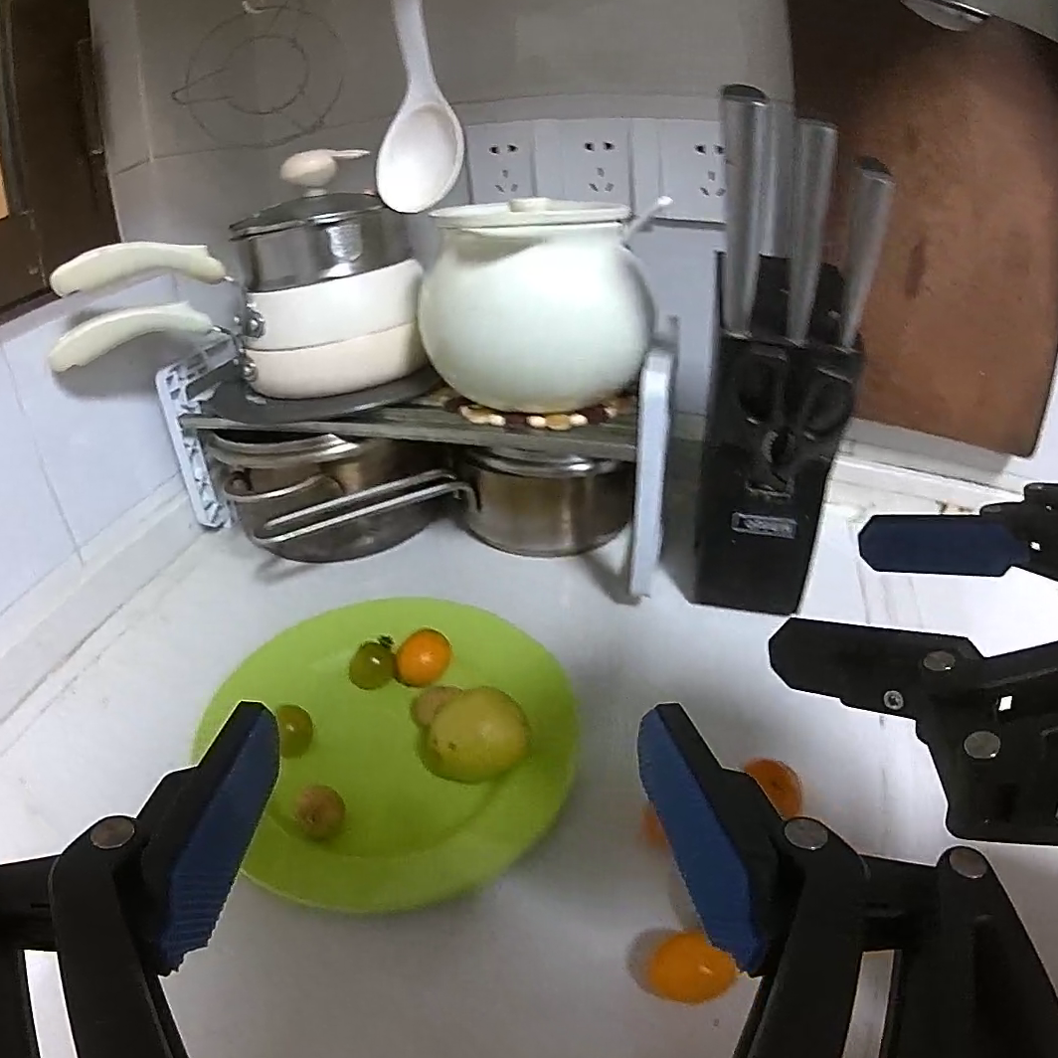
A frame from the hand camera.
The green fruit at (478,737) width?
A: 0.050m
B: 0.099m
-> A: 0.050m
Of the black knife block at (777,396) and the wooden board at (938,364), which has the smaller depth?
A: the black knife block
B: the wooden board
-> A: the black knife block
